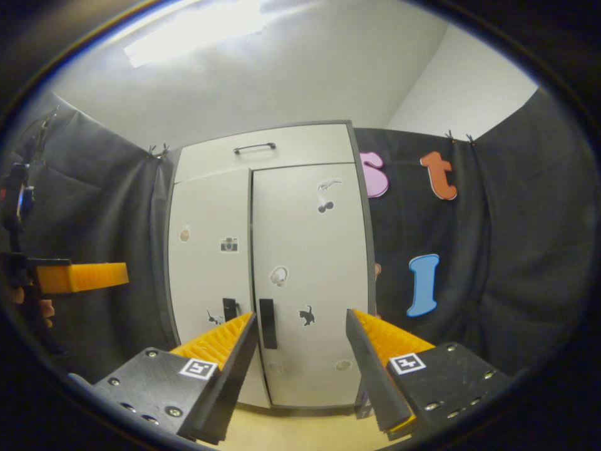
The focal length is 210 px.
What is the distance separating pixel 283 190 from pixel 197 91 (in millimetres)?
1680

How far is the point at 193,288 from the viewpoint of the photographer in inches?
15.10

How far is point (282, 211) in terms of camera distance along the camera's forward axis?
0.434 meters

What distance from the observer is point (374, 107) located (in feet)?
5.792

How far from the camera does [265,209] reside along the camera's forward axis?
439 millimetres

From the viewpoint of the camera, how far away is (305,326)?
1.240ft

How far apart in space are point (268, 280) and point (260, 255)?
63 millimetres

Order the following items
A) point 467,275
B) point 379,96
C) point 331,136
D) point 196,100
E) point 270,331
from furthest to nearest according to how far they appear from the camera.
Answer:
point 379,96, point 196,100, point 467,275, point 331,136, point 270,331

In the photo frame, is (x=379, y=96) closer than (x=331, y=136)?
No

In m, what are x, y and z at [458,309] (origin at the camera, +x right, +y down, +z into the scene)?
(0.702, 0.412, 0.613)

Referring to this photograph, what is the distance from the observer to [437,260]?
0.669 meters

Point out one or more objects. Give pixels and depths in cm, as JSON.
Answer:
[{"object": "cabinet", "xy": [272, 262], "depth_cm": 41.3}]

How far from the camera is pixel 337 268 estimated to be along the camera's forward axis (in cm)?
39.8

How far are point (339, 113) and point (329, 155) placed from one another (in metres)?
1.874

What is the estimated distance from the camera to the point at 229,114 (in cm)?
163.3

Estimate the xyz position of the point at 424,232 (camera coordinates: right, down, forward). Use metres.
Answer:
(0.496, 0.030, 0.696)

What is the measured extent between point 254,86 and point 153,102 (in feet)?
3.174

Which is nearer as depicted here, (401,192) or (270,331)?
(270,331)
